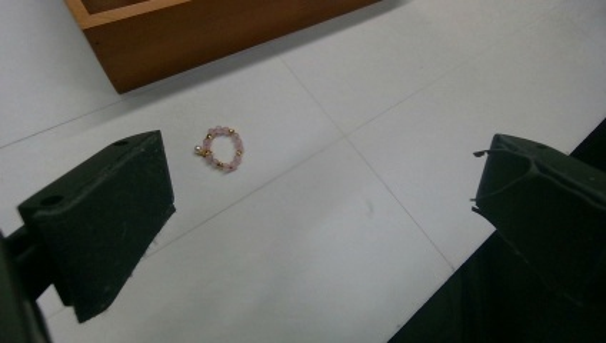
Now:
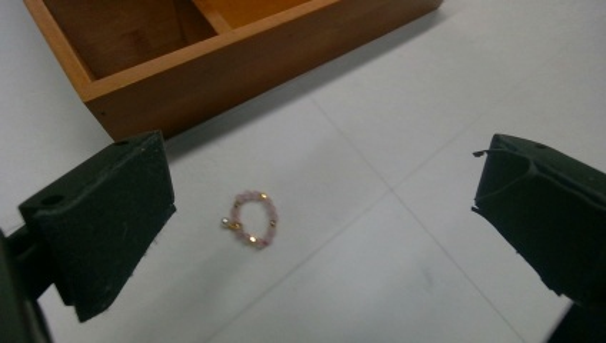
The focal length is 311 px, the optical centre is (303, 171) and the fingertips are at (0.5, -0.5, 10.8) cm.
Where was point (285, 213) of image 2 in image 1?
[250, 146]
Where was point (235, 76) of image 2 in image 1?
[211, 30]
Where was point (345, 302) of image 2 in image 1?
[296, 219]
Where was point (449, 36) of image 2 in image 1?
[409, 17]
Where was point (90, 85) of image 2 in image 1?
[88, 17]
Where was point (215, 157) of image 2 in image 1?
[192, 100]
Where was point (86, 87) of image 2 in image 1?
[84, 18]
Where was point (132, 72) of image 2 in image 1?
[124, 10]
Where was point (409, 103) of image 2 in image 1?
[367, 69]
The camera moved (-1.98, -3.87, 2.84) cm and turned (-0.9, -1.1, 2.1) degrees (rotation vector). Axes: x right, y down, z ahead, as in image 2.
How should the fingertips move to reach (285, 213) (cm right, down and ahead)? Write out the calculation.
In image 1: (250, 146)
Lens distortion: small
Without the rotation = (250, 146) rotated by (0.9, 1.1, -2.1) degrees = (255, 143)
Disparity in y = 143 − 213 = -70 px
Pixels from centre = 143 − 171 = -28 px
Depth = (focal length × move down − pixels from centre × move ahead) / disparity = (311 × (-3.87) − (-28) × 2.84) / (-70) = (-1203.57 − (-79.52)) / (-70) = -1124.05 / (-70) = 16.1 cm
Right of the camera = (x − centre x) × depth / focal length = (285 − 303) × 16.1 / 311 = -0.9 cm
Down from the camera = (y − centre y) × depth / focal length = (213 − 171) × 16.1 / 311 = 2.2 cm
From the fingertips = (right, down, depth) − fingertips = (-0.9, 2.2, 16.1) − (0.5, -0.5, 10.8) = (-1.4, 2.7, 5.3) cm
Between the fingers? no
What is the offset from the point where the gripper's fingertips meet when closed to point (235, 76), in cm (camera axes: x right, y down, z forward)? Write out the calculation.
In image 1: (211, 30)
Lens distortion: small
Without the rotation = (211, 30) rotated by (0.9, 1.1, -2.1) degrees = (212, 28)
Disparity in y = 28 − 76 = -48 px
Pixels from centre = 28 − 171 = -143 px
Depth = (focal length × move down − pixels from centre × move ahead) / disparity = (311 × (-3.87) − (-143) × 2.84) / (-48) = (-1203.57 − (-406.12)) / (-48) = -797.45 / (-48) = 16.6 cm
Right of the camera = (x − centre x) × depth / focal length = (235 − 303) × 16.6 / 311 = -3.6 cm
Down from the camera = (y − centre y) × depth / focal length = (76 − 171) × 16.6 / 311 = -5.1 cm
From the fingertips = (right, down, depth) − fingertips = (-3.6, -5.1, 16.6) − (0.5, -0.5, 10.8) = (-4.1, -4.6, 5.8) cm
Between the fingers? no
